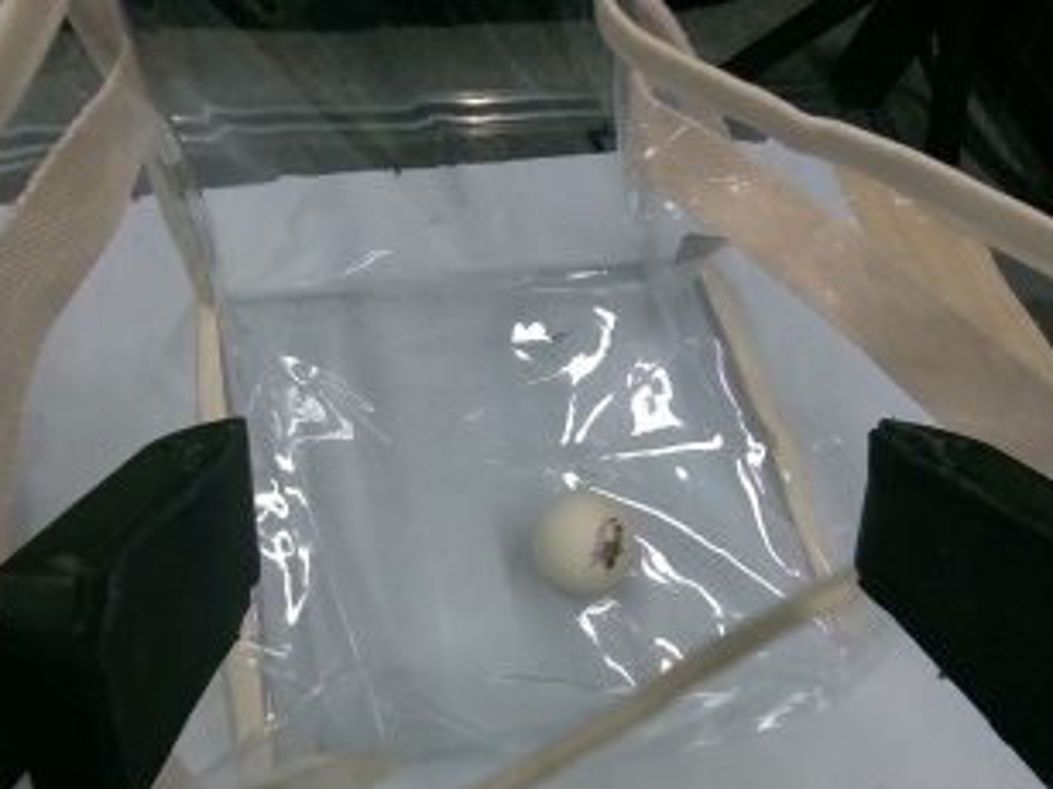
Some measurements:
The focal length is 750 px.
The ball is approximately 42 millimeters in width.
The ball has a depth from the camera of 309 millimeters.
